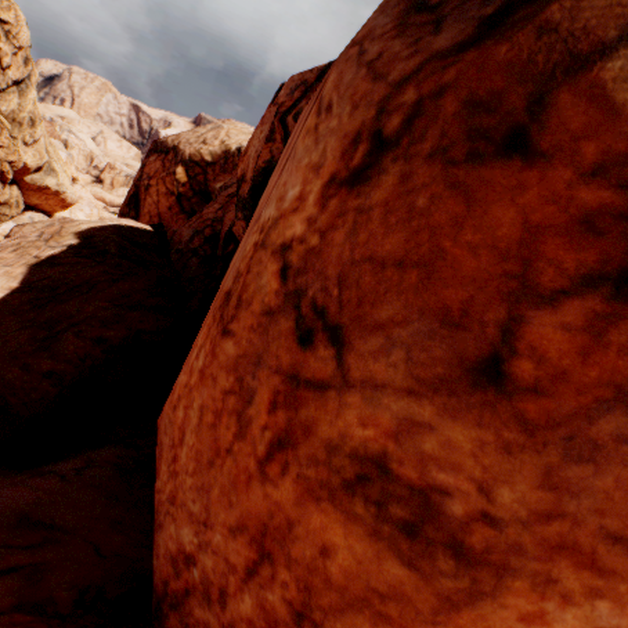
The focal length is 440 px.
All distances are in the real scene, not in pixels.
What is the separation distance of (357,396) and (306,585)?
161 centimetres

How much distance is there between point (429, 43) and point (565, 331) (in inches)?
79.4

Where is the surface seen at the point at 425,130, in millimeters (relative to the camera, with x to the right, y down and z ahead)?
(686, -1142, 2660)

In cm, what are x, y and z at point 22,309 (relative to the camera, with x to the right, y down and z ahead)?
(-803, -17, 1189)

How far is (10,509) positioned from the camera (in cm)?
689

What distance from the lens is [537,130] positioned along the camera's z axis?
234 cm

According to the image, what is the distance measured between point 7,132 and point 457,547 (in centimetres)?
5342

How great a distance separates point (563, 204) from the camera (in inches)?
92.8

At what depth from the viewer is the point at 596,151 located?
7.39 feet

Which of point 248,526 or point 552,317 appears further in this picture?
point 248,526

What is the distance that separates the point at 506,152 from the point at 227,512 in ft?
13.0

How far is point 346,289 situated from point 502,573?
1.97 metres

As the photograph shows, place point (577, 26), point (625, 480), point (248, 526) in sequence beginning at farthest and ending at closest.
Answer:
point (248, 526), point (625, 480), point (577, 26)

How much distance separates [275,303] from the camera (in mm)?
3847

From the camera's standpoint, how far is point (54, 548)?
637cm

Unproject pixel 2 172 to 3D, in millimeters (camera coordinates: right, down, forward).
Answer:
(-32050, -14609, 42683)

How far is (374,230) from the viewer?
9.84ft

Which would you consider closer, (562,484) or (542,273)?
(542,273)

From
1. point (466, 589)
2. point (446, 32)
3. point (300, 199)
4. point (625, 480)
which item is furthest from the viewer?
point (300, 199)

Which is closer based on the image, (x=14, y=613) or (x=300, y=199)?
(x=300, y=199)

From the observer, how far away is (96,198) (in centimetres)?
6769

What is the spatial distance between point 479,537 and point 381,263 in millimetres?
1759

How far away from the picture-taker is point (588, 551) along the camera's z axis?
2.78 m
